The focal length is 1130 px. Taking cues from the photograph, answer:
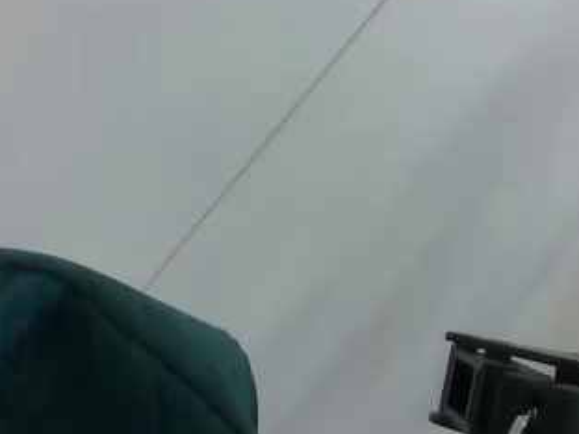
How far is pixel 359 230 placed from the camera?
2.775ft

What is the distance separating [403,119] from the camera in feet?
2.605

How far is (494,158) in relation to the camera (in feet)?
3.106

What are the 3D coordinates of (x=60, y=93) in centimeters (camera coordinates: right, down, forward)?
(-10.9, -5.9, 53.8)

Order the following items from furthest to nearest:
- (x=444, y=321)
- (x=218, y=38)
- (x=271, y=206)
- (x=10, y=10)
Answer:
(x=444, y=321) → (x=271, y=206) → (x=218, y=38) → (x=10, y=10)

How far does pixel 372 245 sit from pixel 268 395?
148mm

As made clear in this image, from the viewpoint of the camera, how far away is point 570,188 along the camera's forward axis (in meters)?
1.121

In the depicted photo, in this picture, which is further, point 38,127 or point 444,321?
point 444,321

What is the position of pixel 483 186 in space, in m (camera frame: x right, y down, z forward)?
(0.165, -0.026, 0.967)

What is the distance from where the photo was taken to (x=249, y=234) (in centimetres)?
73.5

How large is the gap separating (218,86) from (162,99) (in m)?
0.040

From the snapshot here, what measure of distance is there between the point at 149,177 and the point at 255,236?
13.6 centimetres

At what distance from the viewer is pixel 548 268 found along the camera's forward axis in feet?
4.004

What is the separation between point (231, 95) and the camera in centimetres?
63.6

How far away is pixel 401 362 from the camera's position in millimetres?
1071

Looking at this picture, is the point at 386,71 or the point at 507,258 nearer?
the point at 386,71

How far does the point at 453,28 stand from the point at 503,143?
7.68 inches

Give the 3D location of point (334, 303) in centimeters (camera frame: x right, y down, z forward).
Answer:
(3.6, 6.8, 88.7)

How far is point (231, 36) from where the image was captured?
606mm

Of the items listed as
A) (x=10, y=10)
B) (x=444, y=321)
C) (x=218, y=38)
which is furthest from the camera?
(x=444, y=321)

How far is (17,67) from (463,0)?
1.160 ft

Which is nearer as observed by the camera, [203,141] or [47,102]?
[47,102]

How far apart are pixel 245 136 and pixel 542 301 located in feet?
2.270
